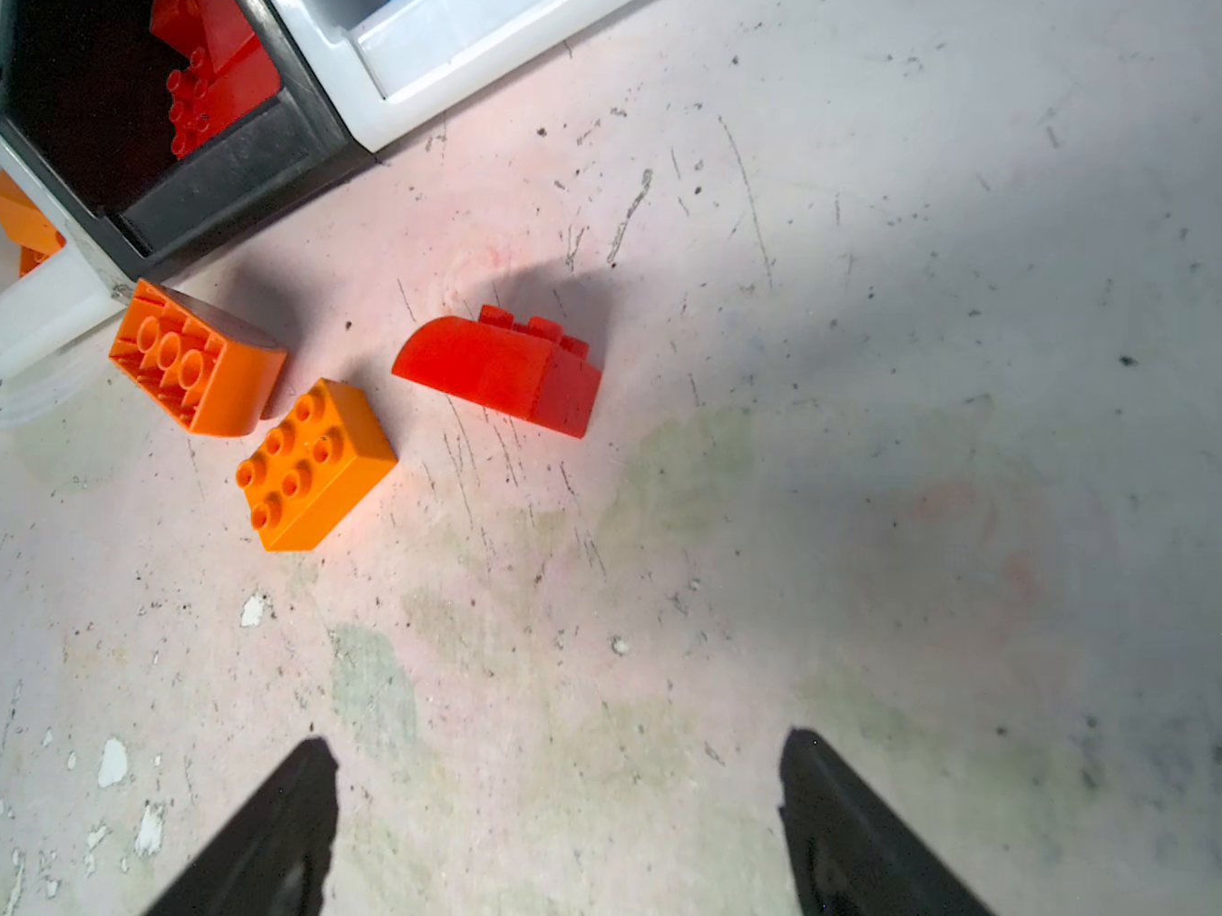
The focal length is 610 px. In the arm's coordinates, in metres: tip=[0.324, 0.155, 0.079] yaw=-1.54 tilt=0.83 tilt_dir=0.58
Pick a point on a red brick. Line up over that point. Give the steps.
Red brick: at (501, 370)
Where the gripper would land: (680, 685)
Error right in the image ≈ -0.033 m
Error up in the image ≈ 0.072 m
Image right, in the arm's axes = (cos(yaw), sin(yaw)) = (cos(-1.54), sin(-1.54)) = (0.031, -1.000)
Image up, in the arm's axes = (-sin(yaw), cos(yaw)) = (1.000, 0.031)
Move = error right * image right + error up * image up = -0.033 * (0.031, -1.000) + 0.072 * (1.000, 0.031) = (0.071, 0.035) m
Goal = tip + move = (0.324, 0.155) + (0.071, 0.035) = (0.395, 0.190) m
Distance to move = sqrt(0.071^2 + 0.035^2) = 0.079 m
Lined up before the move (within 0.02 m)? 0.079 >= 0.02, so no
